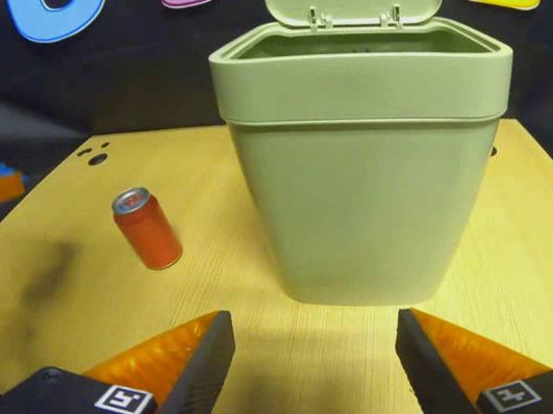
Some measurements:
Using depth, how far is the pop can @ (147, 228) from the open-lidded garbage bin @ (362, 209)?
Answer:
approx. 11.0 inches
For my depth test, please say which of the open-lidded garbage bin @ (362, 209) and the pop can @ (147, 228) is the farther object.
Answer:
the pop can
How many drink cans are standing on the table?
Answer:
One
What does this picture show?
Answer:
A robot gripper's two fingers point towards a wooden-looking table holding a green bin with its lid open and a red drink can.
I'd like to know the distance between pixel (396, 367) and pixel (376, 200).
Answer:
approx. 8.3 inches
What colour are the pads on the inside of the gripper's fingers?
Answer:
Orange
